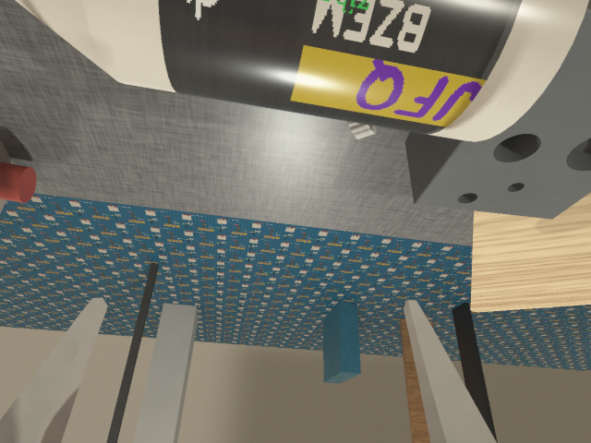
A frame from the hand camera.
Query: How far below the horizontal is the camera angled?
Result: 31 degrees
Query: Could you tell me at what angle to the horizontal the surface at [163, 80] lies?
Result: 26 degrees
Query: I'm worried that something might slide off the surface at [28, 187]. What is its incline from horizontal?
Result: 90 degrees
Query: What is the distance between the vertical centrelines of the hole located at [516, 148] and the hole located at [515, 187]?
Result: 1 inch
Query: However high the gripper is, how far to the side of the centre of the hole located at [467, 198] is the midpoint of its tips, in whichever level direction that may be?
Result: 4 inches
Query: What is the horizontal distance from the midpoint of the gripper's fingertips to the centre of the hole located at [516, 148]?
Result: 4 inches
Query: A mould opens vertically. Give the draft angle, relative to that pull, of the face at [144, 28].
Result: 84 degrees
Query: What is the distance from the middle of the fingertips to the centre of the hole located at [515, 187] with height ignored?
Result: 4 inches
